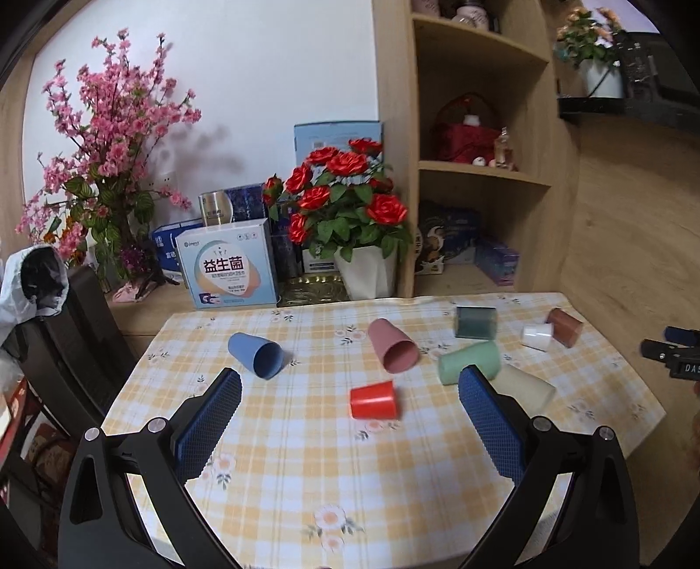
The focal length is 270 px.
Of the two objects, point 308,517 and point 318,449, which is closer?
point 308,517

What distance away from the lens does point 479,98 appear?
2.153 ft

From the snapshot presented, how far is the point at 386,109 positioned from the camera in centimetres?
62.5

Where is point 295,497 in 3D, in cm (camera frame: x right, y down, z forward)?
(-6.6, 26.4, 26.6)

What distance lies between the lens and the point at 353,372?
1.555ft

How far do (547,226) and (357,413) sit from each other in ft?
2.248

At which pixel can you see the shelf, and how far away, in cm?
(481, 171), 50.9 cm

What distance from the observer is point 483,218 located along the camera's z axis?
0.900 meters

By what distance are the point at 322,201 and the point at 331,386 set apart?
0.331 metres

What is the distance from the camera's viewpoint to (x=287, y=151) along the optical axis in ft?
2.603

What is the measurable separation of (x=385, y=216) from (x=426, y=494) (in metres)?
0.464

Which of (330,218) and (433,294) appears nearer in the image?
(330,218)

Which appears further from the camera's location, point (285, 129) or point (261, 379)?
point (285, 129)

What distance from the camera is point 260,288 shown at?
720 mm

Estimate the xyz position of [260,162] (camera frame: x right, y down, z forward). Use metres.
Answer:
(-0.296, -0.433, 0.804)

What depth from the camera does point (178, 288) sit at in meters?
0.856

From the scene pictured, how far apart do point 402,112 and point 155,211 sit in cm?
94.6

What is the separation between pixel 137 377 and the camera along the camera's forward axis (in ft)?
1.417
